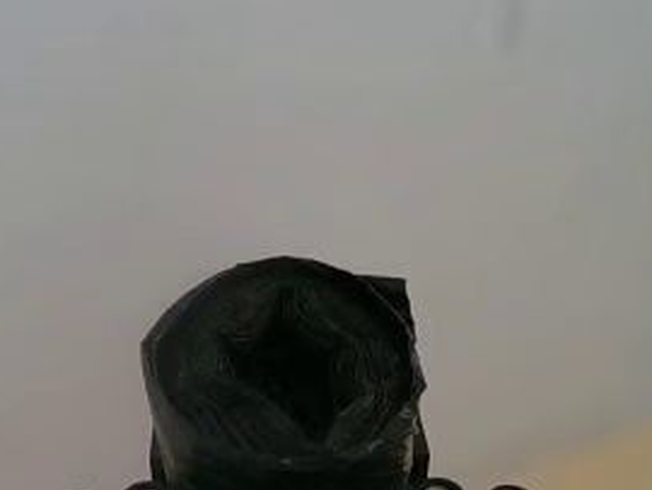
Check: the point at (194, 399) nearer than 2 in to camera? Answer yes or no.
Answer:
No
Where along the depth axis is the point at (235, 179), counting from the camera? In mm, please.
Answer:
That's 460 mm.
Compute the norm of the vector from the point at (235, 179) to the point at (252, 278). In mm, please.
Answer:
318 mm
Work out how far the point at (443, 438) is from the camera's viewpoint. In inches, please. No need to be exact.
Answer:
Maybe 22 in.
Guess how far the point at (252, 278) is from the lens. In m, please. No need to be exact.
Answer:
The depth is 0.15 m.
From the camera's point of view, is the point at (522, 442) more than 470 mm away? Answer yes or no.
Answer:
Yes
